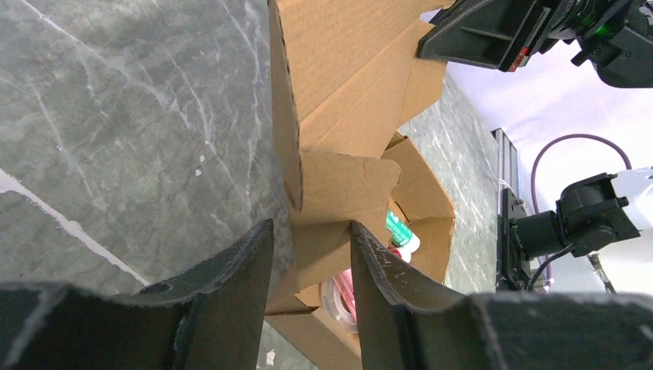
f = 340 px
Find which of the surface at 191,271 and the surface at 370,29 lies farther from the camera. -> The surface at 370,29.
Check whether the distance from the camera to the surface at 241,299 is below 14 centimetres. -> Yes.
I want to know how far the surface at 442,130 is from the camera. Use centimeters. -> 50.4 centimetres.
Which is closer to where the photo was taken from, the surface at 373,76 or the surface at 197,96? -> The surface at 373,76.
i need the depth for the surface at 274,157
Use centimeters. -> 25.8 centimetres.
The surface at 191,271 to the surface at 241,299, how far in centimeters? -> 1.5 centimetres.
